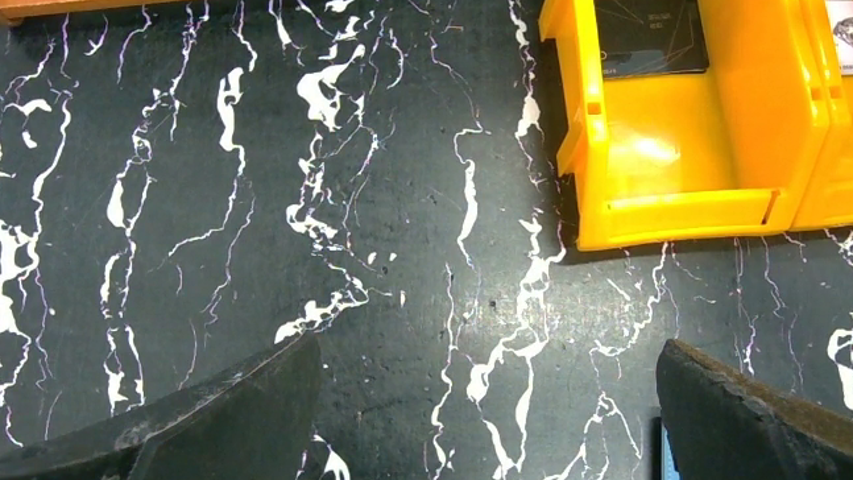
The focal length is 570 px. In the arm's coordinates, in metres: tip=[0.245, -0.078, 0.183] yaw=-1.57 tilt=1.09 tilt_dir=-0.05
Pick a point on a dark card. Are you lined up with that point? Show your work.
Dark card: at (649, 25)
Where the gripper would land, going straight down: (460, 378)
Gap right in the picture ≈ 0.116 m
Gap up in the picture ≈ 0.220 m
Picture right, in the arm's axes = (cos(yaw), sin(yaw)) = (cos(-1.57), sin(-1.57)) = (0.001, -1.000)
Picture up, in the arm's axes = (-sin(yaw), cos(yaw)) = (1.000, 0.001)
Move = gap right * picture right + gap up * picture up = 0.116 * (0.001, -1.000) + 0.220 * (1.000, 0.001) = (0.220, -0.116) m
Goal = tip + move = (0.245, -0.078) + (0.220, -0.116) = (0.465, -0.194) m
Distance to move = sqrt(0.220^2 + (-0.116)^2) = 0.249 m
Lined up (within 0.02 m)? 0.249 >= 0.02, so no
